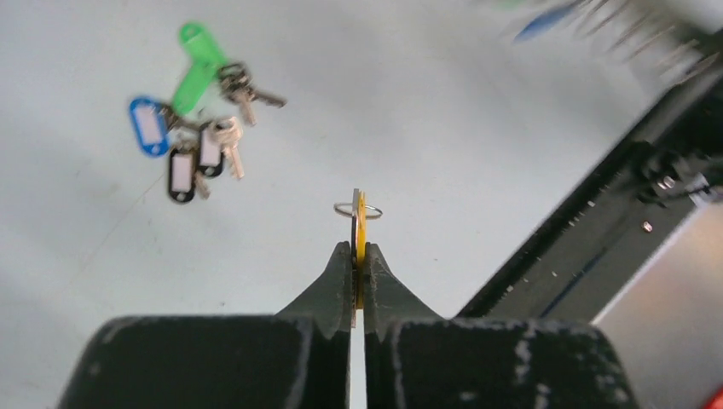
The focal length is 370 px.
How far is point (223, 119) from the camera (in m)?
0.313
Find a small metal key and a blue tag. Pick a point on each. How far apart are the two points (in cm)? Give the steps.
Small metal key: at (227, 129), depth ~ 31.5 cm
Blue tag: at (147, 118), depth ~ 29.8 cm
Gap across the image ~ 6.0 cm
Depth gap = 31.5 - 29.8 = 1.7 cm
Straight-line distance = sqrt(gap across the image**2 + depth gap**2) = sqrt(6.0**2 + 1.7**2) = 6.2 cm
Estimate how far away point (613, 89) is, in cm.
40.3
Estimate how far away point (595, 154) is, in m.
0.412
